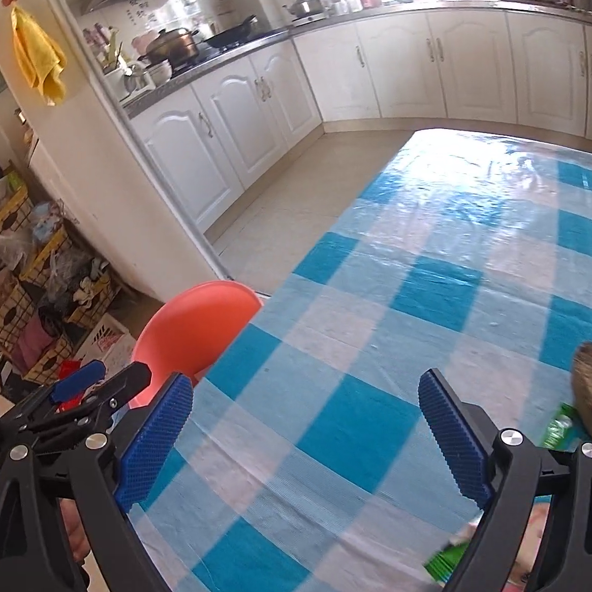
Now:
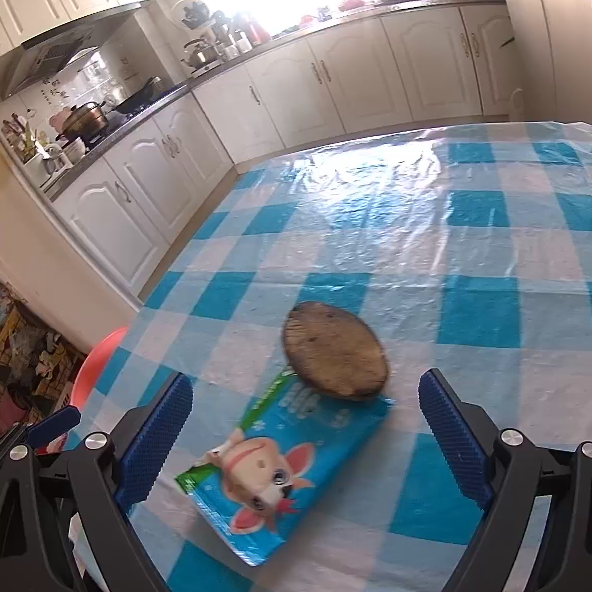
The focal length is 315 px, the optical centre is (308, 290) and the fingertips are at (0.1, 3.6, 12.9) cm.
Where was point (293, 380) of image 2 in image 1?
[574, 434]
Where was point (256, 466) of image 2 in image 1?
[536, 535]
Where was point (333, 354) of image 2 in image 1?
out of view
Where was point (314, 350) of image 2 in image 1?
out of view
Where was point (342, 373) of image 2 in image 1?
out of view
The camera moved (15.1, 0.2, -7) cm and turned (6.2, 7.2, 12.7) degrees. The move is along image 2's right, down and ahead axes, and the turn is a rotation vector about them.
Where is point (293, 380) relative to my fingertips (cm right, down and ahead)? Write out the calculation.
In image 1: (574, 434)
Lens distortion: too large to triangulate
Depth by eye ≈ 18.8 cm
Right of the camera = (x - centre x) * depth / focal length = (293 - 308) * 18.8 / 315 = -0.9 cm
Down from the camera = (y - centre y) * depth / focal length = (380 - 290) * 18.8 / 315 = 5.4 cm
From the fingertips = (right, down, depth) - fingertips = (-0.9, 5.4, 18.8) - (0.1, 3.6, 12.9) = (-1.0, 1.8, 5.9) cm
Would closing now pinch that exact spot? no
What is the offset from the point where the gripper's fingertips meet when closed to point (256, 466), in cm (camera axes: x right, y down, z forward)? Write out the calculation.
In image 1: (536, 535)
Lens distortion: too large to triangulate
Depth by eye ≈ 15.4 cm
Right of the camera ≈ -2.9 cm
Down from the camera ≈ 9.8 cm
From the fingertips = (right, down, depth) - fingertips = (-2.9, 9.8, 15.4) - (0.1, 3.6, 12.9) = (-3.0, 6.2, 2.5) cm
Would closing now pinch that exact spot? no
